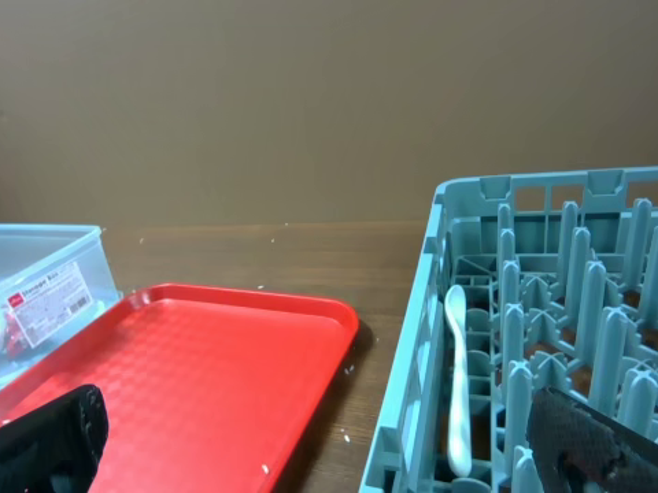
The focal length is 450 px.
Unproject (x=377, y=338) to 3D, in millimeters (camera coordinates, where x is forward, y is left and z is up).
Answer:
(405, -44, -84)

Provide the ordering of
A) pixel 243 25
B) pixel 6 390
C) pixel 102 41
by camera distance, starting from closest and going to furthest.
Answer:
pixel 6 390, pixel 243 25, pixel 102 41

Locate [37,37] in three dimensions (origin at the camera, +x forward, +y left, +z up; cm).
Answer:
(66.5, 44.8, 32.1)

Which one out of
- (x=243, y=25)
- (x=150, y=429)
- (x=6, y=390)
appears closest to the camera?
(x=150, y=429)

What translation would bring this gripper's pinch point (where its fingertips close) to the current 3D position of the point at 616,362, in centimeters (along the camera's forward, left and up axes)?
(15.8, -16.5, -3.1)

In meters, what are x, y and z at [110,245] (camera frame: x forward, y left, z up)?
(0.736, 0.367, 0.001)

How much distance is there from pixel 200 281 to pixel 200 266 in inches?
1.73

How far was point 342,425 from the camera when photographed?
323 millimetres

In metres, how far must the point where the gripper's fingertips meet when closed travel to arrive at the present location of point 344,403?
0.26

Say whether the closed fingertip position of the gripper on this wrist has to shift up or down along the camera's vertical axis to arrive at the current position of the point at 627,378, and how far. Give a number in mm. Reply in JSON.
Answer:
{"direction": "down", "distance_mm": 27}

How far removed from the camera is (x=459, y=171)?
58.1cm

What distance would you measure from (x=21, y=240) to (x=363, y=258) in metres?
0.45

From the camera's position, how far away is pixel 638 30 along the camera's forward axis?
18.18 inches

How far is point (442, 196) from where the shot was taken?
16.50 inches

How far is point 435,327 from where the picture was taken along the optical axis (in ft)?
0.97

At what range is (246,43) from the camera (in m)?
0.58

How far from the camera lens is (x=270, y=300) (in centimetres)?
47.4

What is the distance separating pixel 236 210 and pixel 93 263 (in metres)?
0.26

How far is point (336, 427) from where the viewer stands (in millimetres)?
322

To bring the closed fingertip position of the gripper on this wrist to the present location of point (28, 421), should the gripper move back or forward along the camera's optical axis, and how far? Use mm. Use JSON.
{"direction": "back", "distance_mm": 23}

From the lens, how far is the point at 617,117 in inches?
19.77

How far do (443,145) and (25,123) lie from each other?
699 mm

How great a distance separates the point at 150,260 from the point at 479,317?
483mm

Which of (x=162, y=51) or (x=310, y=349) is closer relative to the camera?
(x=310, y=349)

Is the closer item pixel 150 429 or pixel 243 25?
pixel 150 429

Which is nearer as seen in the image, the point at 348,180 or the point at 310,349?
the point at 310,349

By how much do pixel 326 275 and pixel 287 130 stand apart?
22.7cm
